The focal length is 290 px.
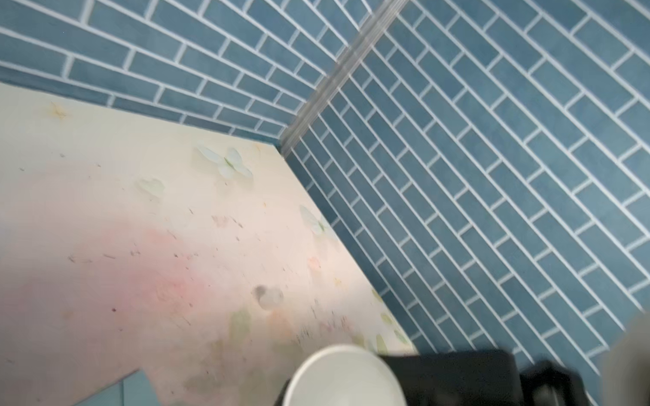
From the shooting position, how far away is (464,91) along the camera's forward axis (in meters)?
0.621

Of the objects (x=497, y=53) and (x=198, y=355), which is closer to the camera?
(x=198, y=355)

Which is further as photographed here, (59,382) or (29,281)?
(29,281)

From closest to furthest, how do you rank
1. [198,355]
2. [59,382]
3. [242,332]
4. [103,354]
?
[59,382] → [103,354] → [198,355] → [242,332]

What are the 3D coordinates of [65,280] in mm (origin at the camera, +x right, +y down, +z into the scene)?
(-244, 69, 280)

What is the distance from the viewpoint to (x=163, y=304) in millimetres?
324

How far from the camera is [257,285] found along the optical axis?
0.432m

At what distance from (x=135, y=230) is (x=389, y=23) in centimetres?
66.2

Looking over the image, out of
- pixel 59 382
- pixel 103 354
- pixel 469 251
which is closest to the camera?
pixel 59 382

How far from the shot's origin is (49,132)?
1.225 feet

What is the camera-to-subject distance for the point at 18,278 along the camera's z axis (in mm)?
259

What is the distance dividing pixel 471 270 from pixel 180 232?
576 mm

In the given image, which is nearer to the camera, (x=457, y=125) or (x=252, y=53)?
(x=252, y=53)

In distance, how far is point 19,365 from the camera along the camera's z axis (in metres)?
0.223

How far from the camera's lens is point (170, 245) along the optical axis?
379mm

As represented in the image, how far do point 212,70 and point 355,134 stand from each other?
352 millimetres

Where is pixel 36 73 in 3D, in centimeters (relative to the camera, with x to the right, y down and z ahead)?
(-37.6, -15.9, 40.8)

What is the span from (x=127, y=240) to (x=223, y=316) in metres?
0.139

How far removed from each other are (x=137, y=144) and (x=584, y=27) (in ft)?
2.566

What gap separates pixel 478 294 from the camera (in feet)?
2.006

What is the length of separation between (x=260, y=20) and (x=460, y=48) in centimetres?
41.4

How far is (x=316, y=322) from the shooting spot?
1.529ft

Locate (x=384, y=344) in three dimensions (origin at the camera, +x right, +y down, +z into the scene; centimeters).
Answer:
(11.8, 26.3, 54.9)
